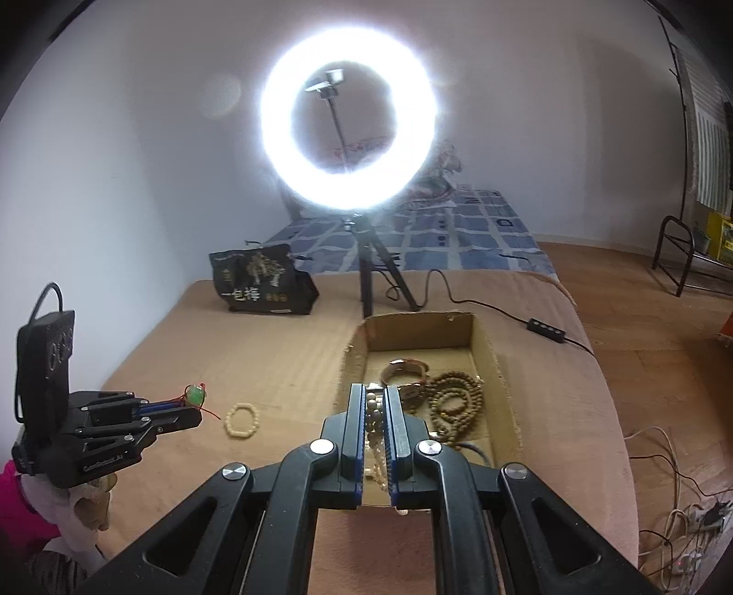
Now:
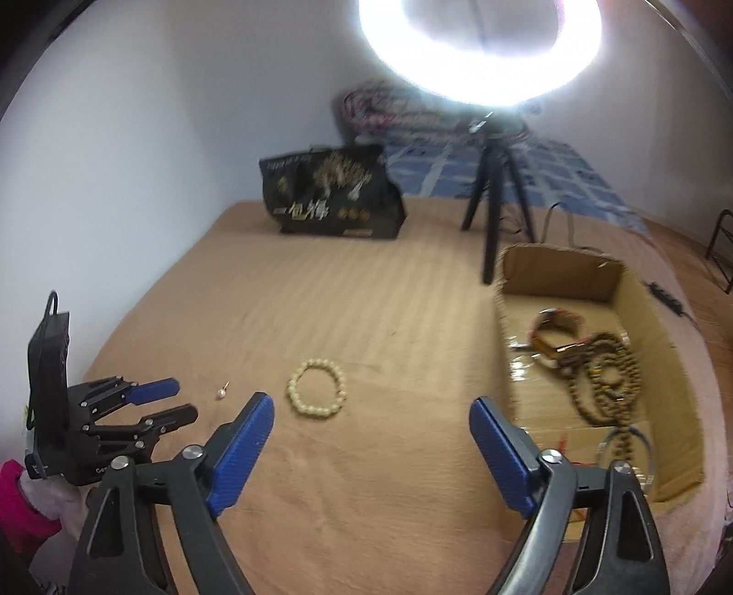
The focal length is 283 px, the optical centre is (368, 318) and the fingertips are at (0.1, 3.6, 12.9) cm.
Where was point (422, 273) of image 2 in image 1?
[321, 340]
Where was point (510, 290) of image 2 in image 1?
[377, 349]
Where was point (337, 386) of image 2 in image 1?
[254, 419]
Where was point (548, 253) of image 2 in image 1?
[402, 317]
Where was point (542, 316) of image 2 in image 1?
[393, 366]
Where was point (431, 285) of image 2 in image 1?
[325, 349]
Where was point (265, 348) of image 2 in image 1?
[214, 396]
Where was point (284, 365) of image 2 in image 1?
[224, 407]
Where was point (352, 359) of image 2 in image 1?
[265, 402]
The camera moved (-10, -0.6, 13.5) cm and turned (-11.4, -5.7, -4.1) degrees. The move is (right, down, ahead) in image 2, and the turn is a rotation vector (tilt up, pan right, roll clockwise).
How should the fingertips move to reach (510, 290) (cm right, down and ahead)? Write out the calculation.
Match in image 1: (377, 349)
Lens distortion: too large to triangulate
Estimated depth: about 28.5 cm
Right of the camera: about 15.8 cm
Down from the camera: about -3.1 cm
Offset = (right, down, depth) - fingertips = (15.8, -3.1, 28.5) - (0.1, 3.6, 12.9) = (15.7, -6.7, 15.6) cm
Between the fingers? no
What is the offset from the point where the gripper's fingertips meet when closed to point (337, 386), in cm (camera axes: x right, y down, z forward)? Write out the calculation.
Match in image 1: (254, 419)
Lens distortion: too large to triangulate
Estimated depth: about 25.1 cm
Right of the camera: about -2.8 cm
Down from the camera: about 6.2 cm
Offset = (right, down, depth) - fingertips = (-2.8, 6.2, 25.1) - (0.1, 3.6, 12.9) = (-2.9, 2.6, 12.2) cm
Between the fingers? no
